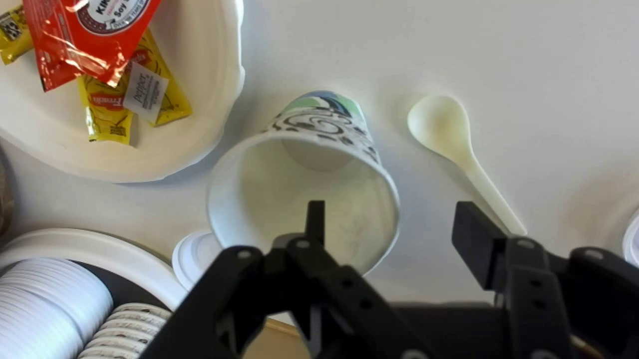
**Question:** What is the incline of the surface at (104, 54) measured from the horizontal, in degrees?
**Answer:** 30 degrees

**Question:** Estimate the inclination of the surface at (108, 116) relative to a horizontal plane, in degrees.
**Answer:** 4 degrees

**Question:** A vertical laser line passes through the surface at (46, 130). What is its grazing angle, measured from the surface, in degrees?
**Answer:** 55 degrees

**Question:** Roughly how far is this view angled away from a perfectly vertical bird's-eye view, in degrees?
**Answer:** 31 degrees

